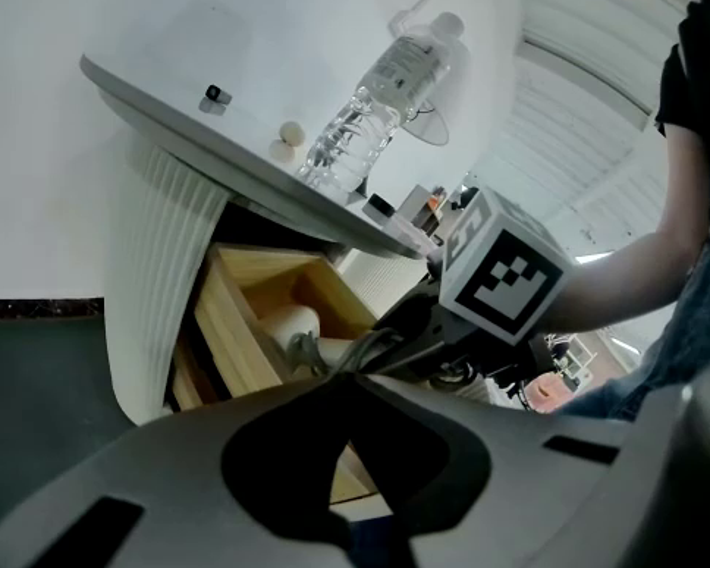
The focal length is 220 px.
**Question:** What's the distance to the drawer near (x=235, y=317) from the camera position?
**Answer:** Close to 0.179 m.

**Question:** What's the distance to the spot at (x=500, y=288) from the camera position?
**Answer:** Close to 0.117 m.

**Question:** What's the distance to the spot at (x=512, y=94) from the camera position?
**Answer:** Close to 1.423 m.

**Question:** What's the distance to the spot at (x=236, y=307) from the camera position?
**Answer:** Close to 0.178 m.

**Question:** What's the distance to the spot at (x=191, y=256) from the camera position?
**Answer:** Close to 0.174 m.

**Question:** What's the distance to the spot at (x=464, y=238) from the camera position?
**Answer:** Close to 0.139 m.

